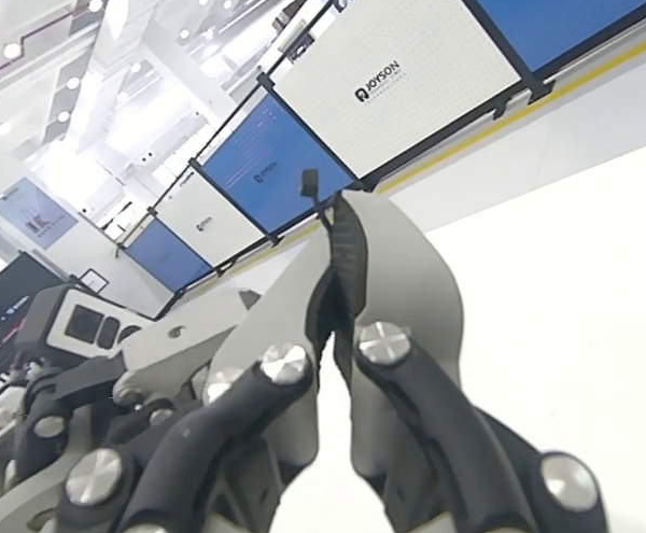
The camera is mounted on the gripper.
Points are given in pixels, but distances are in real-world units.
Please estimate how far the spot at column 23, row 191 lies from the spot at column 212, row 255. Reply in plain English.
Best guess: 2.18 m.
Does the camera see the spot at column 23, row 191 from a shorter distance than the spot at column 284, row 114?
no
Depth to the spot at column 37, row 235, please. Reply in plain English.
Maybe 5.08 m.
